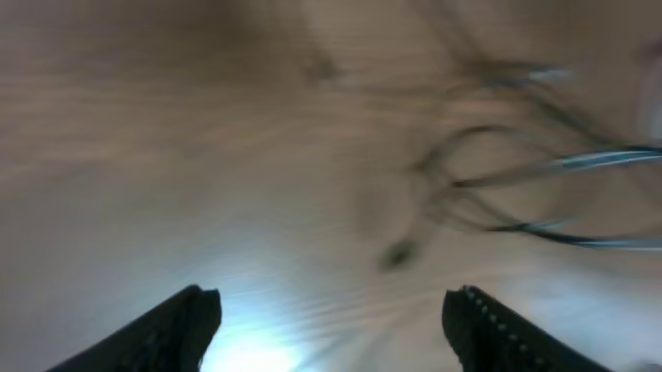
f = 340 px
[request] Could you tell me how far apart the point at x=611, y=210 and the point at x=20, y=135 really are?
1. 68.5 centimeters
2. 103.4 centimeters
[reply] 1. 68.5 centimeters
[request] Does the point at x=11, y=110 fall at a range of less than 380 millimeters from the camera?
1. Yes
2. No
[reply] 1. Yes
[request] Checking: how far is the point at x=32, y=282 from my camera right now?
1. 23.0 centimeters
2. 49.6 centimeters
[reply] 1. 23.0 centimeters
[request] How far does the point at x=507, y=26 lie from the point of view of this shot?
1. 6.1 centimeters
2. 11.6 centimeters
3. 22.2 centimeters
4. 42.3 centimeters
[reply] 4. 42.3 centimeters
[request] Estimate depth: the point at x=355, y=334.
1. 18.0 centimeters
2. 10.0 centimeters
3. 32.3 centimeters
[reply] 3. 32.3 centimeters
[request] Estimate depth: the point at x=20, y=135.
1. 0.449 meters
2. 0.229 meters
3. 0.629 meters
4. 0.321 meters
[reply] 2. 0.229 meters
